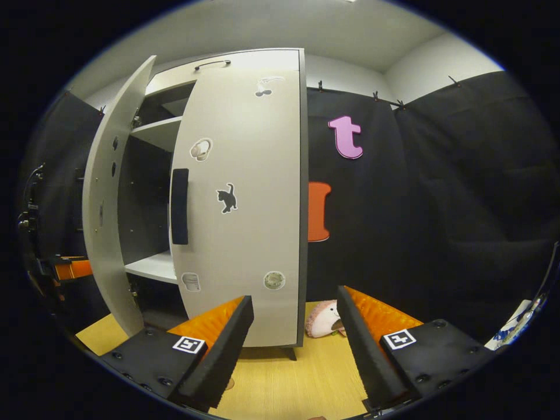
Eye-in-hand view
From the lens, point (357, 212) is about 0.928 meters away.
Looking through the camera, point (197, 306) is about 0.374 meters away.
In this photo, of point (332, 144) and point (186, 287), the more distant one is point (332, 144).
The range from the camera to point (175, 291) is 0.646 meters.
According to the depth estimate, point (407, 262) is 0.892 meters from the camera.
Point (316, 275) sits 0.933 meters from the camera.
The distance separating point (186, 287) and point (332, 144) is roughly 0.974 meters.
